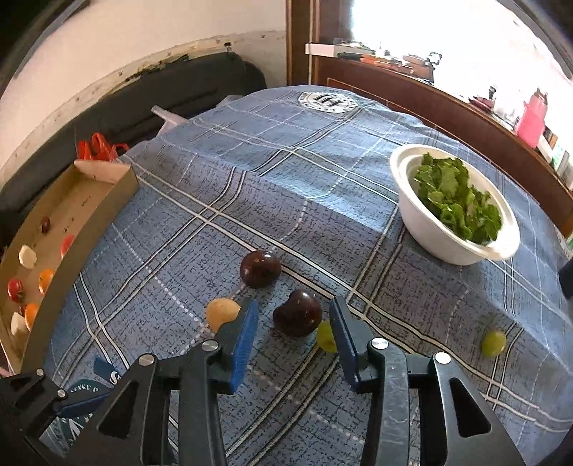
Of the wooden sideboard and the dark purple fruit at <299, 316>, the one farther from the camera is the wooden sideboard.
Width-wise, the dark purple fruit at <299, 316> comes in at 0.03 m.
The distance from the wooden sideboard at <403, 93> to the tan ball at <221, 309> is 0.76 m.
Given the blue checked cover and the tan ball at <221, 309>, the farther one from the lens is the blue checked cover.
